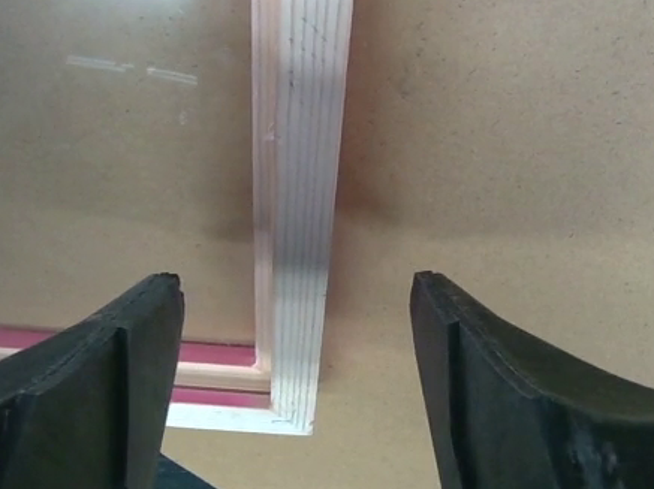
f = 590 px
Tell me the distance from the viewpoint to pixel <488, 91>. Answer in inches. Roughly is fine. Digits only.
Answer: 5
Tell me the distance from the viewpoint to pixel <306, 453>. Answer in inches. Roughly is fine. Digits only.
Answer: 10
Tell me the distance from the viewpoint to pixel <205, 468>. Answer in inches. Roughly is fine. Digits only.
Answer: 10
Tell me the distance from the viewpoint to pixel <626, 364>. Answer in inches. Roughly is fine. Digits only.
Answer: 8
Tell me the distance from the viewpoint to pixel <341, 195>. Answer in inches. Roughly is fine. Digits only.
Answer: 6
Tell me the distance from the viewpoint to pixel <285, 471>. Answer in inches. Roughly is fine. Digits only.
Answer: 10
